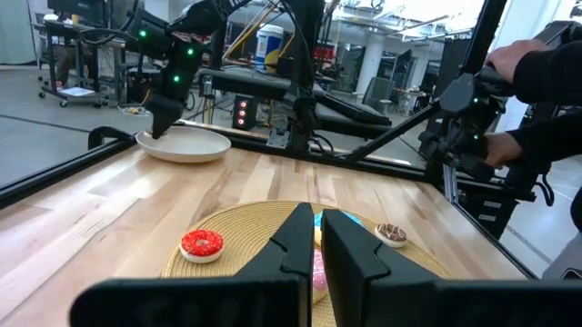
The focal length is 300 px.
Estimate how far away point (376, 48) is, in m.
4.13
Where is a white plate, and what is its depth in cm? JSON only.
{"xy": [191, 144], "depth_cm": 66.8}
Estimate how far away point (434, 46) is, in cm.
398.3
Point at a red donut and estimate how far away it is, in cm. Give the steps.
Pixel: (201, 244)
Opposite edges: (180, 246), (222, 246)
Size in the image = 222 - 180 = 42 px
True size: about 4.5 cm
Distance = focal length * true size / size in the image = 300 * 4.5 / 42 = 32.1 cm
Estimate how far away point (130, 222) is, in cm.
38.4
